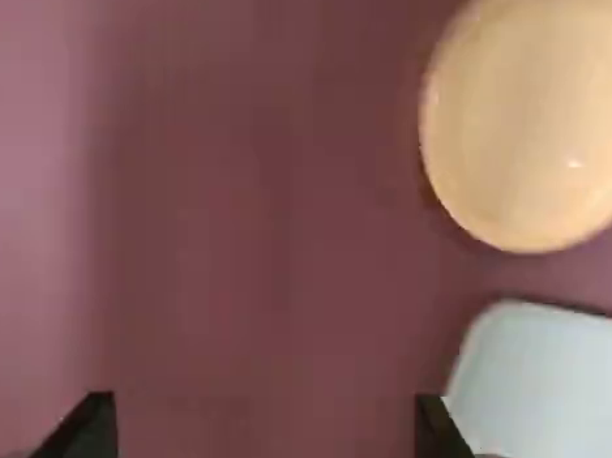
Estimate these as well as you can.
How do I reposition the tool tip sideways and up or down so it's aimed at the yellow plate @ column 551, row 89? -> Slide 18.3 centimeters right and 12.8 centimeters up.
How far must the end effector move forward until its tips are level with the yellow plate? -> Around 21.4 centimeters to go.
